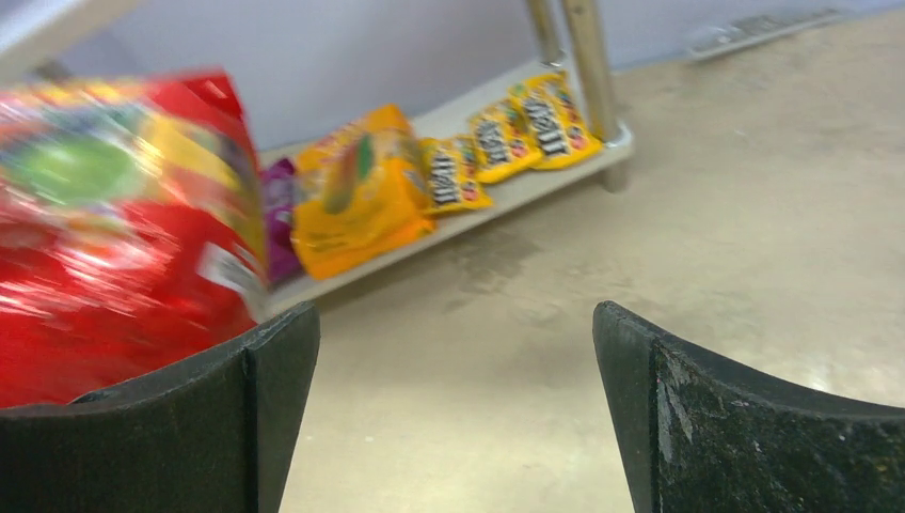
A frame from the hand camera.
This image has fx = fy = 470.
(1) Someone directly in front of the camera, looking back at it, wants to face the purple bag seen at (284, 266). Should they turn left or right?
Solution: right
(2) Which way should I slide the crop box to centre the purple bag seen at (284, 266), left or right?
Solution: left
